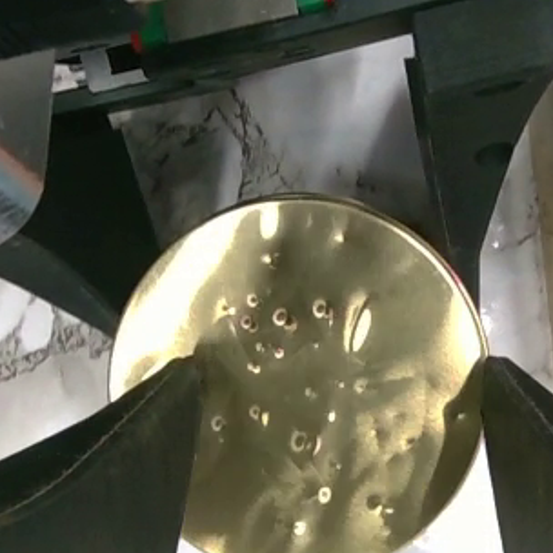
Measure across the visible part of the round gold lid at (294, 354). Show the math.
Actual size ≈ 8.0 cm
Edge pixels: (222, 215), (396, 549)
Size in pixels = √((396 - 222)² + (549 - 215)²) = 377 px
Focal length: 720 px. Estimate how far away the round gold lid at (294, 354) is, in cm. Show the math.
Distance from the camera = focal length · actual size / size in pixels = 720 · 8.0 / 377 = 15.3 cm
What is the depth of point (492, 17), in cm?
10.1
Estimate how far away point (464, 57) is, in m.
0.103
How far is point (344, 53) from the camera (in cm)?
21.0
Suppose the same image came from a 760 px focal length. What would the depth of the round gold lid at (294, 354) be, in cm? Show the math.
Distance from the camera = focal length · actual size / size in pixels = 760 · 8.0 / 377 = 16.1 cm
